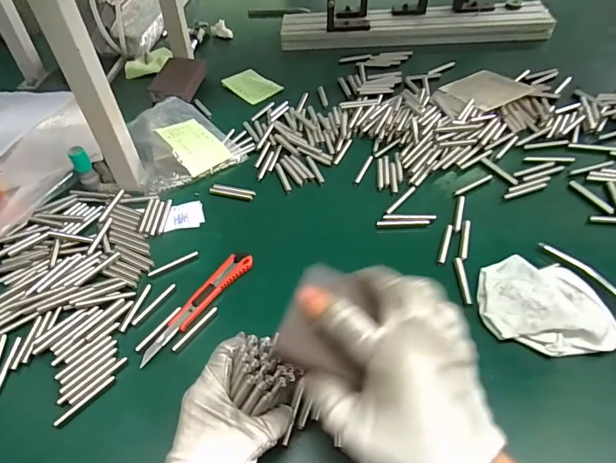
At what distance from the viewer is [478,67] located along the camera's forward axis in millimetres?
754

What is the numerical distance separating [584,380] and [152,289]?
41.5 cm

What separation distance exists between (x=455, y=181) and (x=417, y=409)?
0.384 metres

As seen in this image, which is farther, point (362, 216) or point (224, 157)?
point (224, 157)

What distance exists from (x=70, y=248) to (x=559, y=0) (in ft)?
3.154

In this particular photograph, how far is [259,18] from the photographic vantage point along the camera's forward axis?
3.137 ft

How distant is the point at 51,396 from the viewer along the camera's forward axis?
0.357m

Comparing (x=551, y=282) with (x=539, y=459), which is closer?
(x=539, y=459)

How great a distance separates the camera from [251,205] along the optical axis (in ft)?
1.742

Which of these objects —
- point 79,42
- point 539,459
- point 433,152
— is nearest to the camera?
point 539,459

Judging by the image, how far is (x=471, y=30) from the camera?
32.76 inches

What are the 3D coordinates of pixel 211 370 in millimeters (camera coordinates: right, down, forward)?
(-72, 103, 303)

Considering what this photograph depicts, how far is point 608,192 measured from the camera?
0.533 metres

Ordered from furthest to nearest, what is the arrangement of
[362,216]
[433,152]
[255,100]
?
[255,100], [433,152], [362,216]

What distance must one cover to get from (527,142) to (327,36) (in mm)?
427

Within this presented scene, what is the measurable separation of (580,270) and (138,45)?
840mm

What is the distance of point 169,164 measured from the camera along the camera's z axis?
56.2 centimetres

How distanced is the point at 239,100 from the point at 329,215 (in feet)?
1.026

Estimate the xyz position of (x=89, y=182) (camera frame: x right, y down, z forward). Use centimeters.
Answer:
(-29.9, -6.7, 55.5)

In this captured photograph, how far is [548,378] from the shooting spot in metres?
0.376

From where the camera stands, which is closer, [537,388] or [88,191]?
[537,388]

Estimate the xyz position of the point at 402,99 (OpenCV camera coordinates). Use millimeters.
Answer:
(143, -202, 665)

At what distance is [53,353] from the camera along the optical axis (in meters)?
0.388
